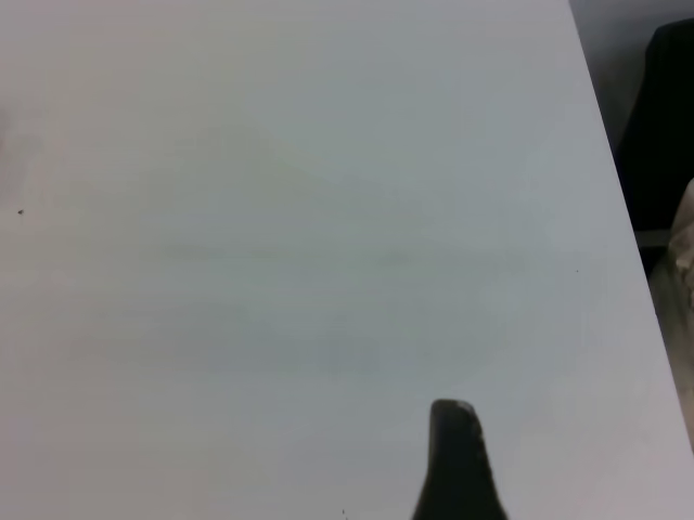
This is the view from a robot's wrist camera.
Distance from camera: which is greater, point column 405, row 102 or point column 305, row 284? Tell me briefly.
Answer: Point column 405, row 102, I'd say.
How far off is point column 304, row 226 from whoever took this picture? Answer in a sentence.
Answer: Its depth is about 550 millimetres.
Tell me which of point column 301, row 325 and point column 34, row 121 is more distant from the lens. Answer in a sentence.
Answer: The farther one is point column 34, row 121.
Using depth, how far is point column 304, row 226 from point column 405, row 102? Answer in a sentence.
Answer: They're about 169 millimetres apart.
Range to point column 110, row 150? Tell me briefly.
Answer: Close to 576 millimetres.
